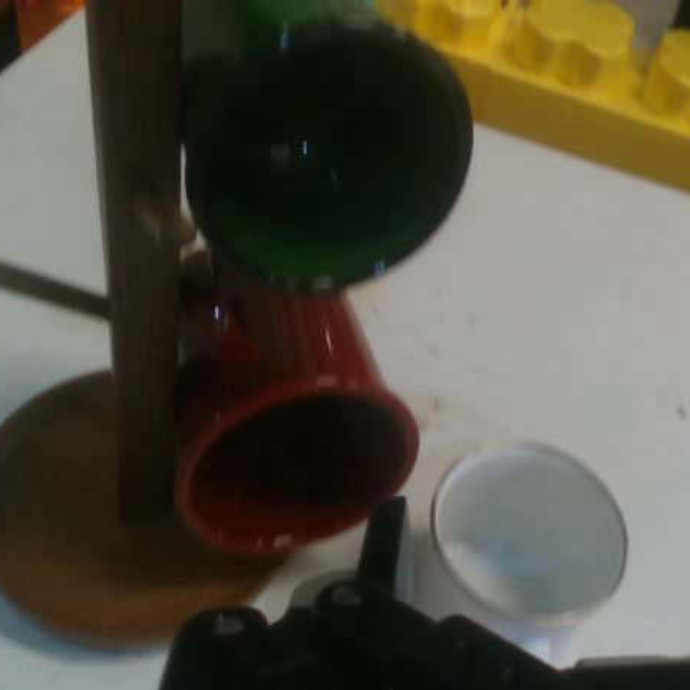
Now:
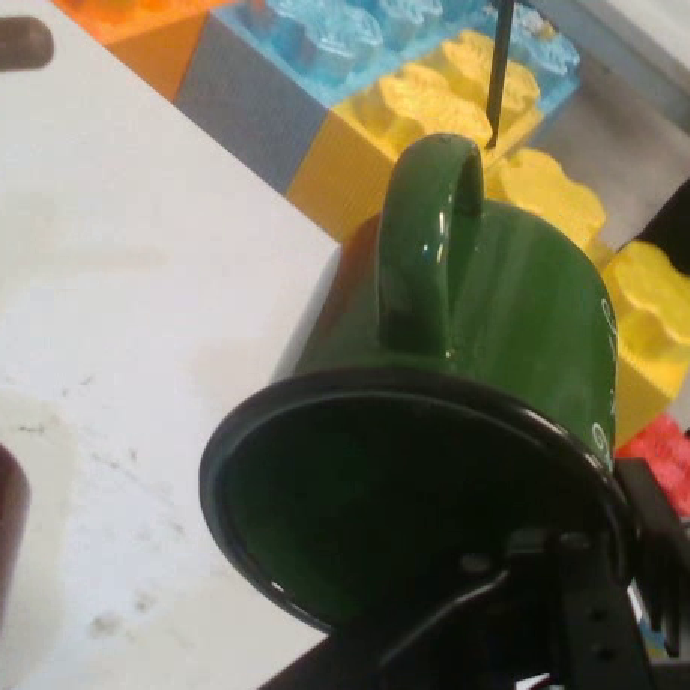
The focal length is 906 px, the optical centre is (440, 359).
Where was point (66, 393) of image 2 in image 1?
hidden
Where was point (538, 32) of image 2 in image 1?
out of view
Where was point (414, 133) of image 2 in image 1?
[438, 12]
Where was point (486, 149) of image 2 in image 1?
[502, 6]
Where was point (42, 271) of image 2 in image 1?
hidden
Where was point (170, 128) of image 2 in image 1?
hidden
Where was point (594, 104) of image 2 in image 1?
out of view
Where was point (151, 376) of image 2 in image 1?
hidden
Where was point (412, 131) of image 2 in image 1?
[436, 11]
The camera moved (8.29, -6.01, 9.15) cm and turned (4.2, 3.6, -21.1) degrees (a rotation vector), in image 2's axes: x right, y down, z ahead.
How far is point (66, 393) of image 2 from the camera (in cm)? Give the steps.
In image 1: hidden, so can't triangulate
Depth by eye ≈ 46.1 cm
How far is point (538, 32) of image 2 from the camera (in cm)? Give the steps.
In image 1: out of view, so can't triangulate
Depth by eye ≈ 116.0 cm
